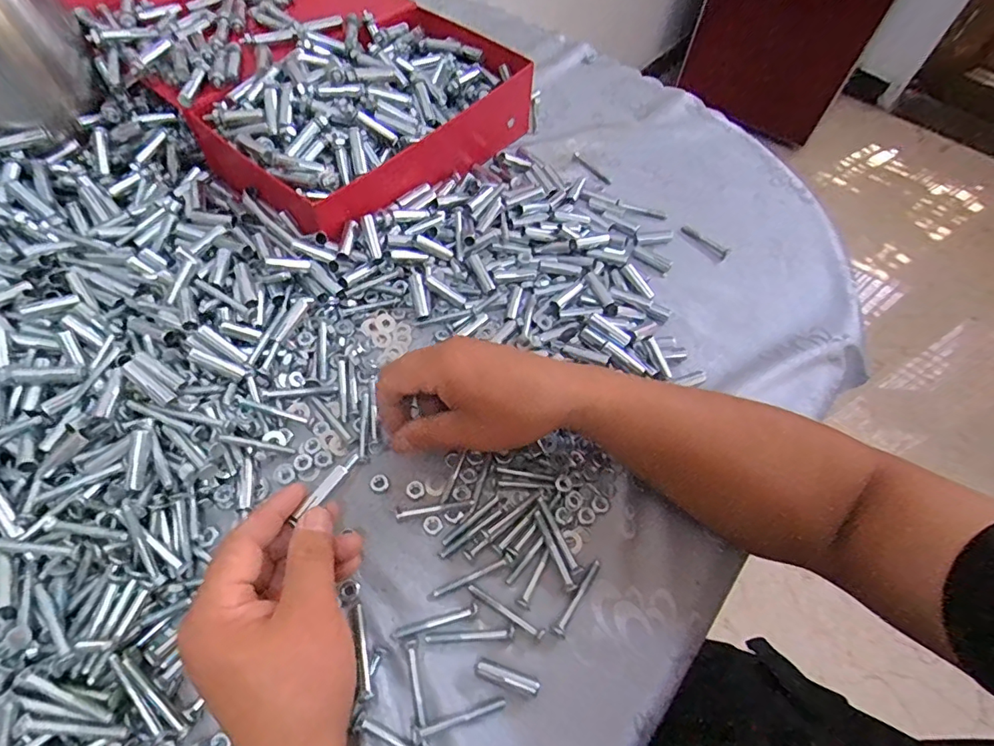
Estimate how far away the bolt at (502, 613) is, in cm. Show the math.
Edges: (467, 587), (543, 636)
Real size ≈ 5.8 cm
Size in the image = √((543 - 467)² + (636 - 587)²) = 90 px
Focal length ≈ 510 px
Depth = focal length × real size / size in the image = 510 × 5.8 / 90 = 32.9 cm
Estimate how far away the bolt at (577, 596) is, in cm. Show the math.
Edges: (596, 559), (555, 635)
Real size ≈ 5.7 cm
Size in the image = √((596 - 555)² + (635 - 559)²) = 86 px
Depth = focal length × real size / size in the image = 510 × 5.7 / 86 = 33.8 cm
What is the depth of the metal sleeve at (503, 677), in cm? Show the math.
Edges: (475, 665), (538, 691)
Real size ≈ 4.2 cm
Size in the image = √((538 - 475)² + (691 - 665)²) = 68 px
Depth = focal length × real size / size in the image = 510 × 4.2 / 68 = 31.5 cm
